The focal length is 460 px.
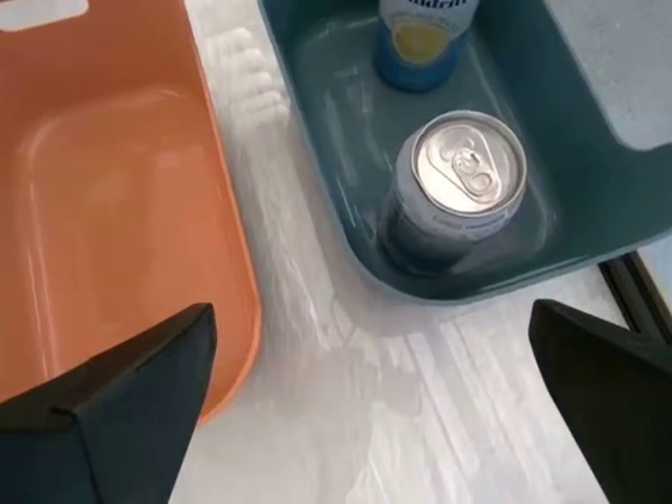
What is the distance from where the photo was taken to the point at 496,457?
11.62 inches

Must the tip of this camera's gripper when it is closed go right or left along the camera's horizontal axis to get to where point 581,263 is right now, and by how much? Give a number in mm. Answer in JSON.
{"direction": "right", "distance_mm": 102}

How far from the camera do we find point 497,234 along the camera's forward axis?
33.2cm

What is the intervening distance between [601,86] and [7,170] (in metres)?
1.387

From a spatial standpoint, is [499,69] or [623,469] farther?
[499,69]

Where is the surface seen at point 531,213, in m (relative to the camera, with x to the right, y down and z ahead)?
(0.144, -0.028, 0.335)

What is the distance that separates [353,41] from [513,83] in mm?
133

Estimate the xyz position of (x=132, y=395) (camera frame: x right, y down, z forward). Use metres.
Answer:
(-0.031, 0.022, 0.069)

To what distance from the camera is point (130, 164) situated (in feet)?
1.142

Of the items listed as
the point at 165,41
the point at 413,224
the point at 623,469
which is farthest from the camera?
the point at 165,41

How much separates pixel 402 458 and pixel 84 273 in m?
0.257

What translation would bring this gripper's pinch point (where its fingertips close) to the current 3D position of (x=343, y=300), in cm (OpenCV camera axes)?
(-0.5, 1.6, 21.5)

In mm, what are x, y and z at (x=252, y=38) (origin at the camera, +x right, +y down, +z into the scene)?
(-71, -181, 384)

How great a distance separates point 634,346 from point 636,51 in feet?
5.039

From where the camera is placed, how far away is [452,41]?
31.1cm

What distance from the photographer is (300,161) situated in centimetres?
35.2

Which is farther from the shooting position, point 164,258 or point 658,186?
point 164,258

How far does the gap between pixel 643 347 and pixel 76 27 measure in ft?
1.143

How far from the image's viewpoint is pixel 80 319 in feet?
1.041

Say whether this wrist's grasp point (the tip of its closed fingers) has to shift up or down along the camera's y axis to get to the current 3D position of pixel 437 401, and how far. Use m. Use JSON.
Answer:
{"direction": "down", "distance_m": 0.082}

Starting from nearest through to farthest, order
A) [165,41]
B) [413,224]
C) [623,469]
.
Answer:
[623,469] → [413,224] → [165,41]

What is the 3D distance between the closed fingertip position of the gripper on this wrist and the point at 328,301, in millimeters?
216

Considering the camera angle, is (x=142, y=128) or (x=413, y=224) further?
(x=142, y=128)

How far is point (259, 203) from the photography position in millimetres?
344

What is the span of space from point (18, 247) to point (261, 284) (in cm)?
17.7

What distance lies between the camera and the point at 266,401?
0.307 m

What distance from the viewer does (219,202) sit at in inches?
13.29
